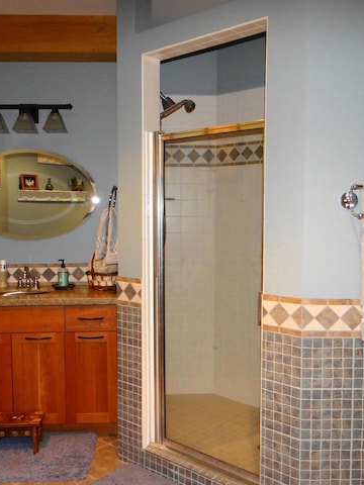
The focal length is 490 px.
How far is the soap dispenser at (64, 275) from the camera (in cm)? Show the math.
Endpoints: (63, 259), (63, 287)
Real span ≈ 19.5 cm
Span in pixels = 287 - 259 = 28 px
Depth = focal length * real span / span in pixels = 490 * 19.5 / 28 = 341.2 cm
